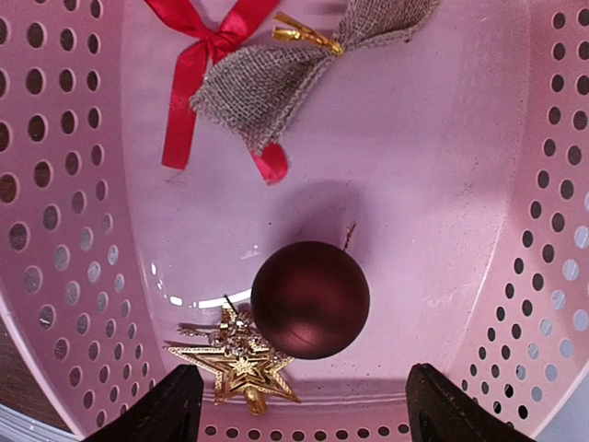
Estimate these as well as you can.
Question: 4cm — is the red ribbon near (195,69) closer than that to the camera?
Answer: No

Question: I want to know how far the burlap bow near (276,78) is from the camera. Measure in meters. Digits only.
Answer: 0.110

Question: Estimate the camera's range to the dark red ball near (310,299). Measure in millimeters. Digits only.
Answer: 108

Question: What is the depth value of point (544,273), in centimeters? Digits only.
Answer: 11.1

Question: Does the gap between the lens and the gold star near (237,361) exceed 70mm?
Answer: Yes

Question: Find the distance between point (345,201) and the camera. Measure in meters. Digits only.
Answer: 0.135

